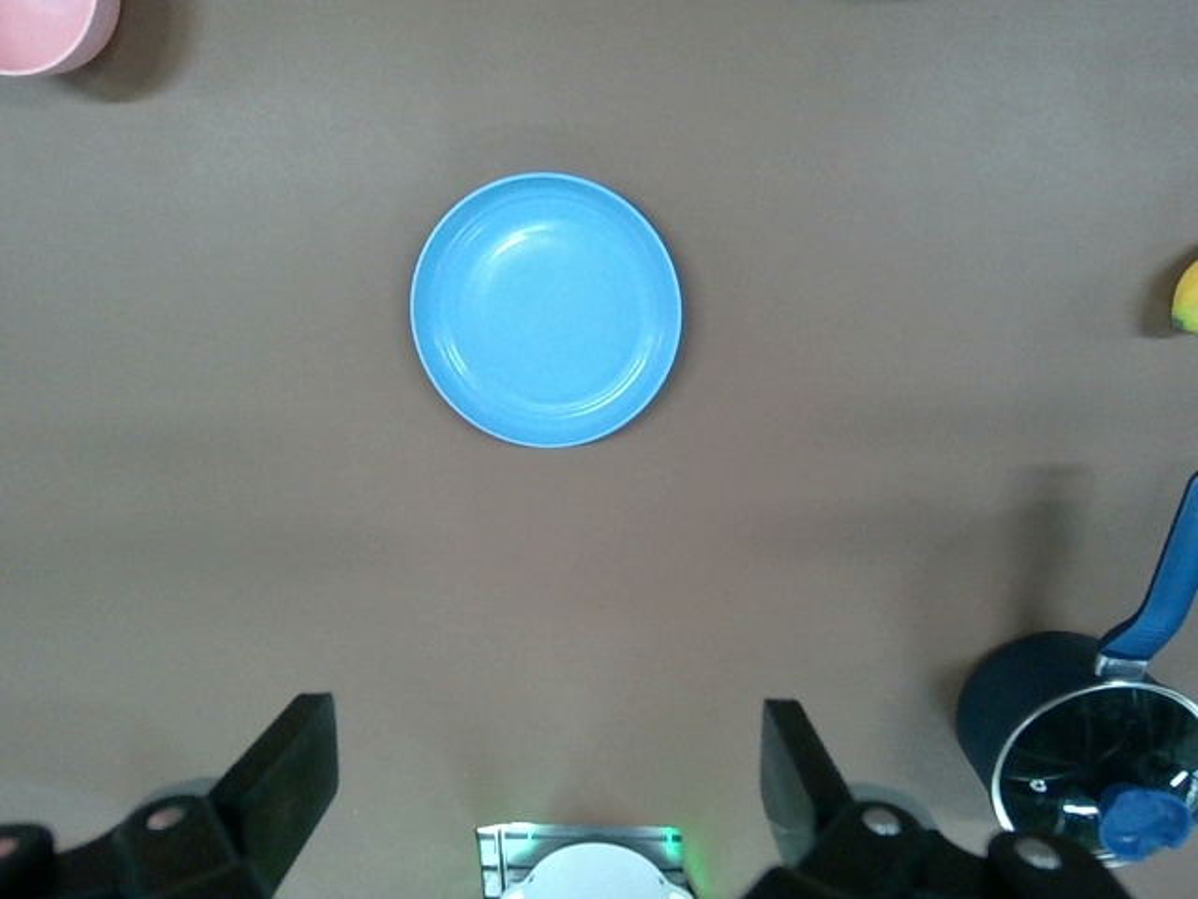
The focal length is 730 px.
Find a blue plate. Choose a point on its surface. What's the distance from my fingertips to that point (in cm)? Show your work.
Where the fingertips would meet: pixel (556, 716), depth ≈ 16.4 cm
Blue plate: pixel (547, 298), depth ≈ 54.2 cm
Forward = object depth - fingertip depth = 54.2 - 16.4 = 37.8 cm
Right of the fingertips ≈ -3.1 cm
Down from the fingertips ≈ -17.5 cm
Total distance = sqrt(forward^2 + right^2 + down^2) = sqrt(37.8^2 + (-3.1)^2 + (-17.5)^2) = 41.8 cm
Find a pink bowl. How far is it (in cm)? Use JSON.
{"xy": [47, 36], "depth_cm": 50.5}
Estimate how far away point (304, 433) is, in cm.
58.5
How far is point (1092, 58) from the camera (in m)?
0.490
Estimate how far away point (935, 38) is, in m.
0.490
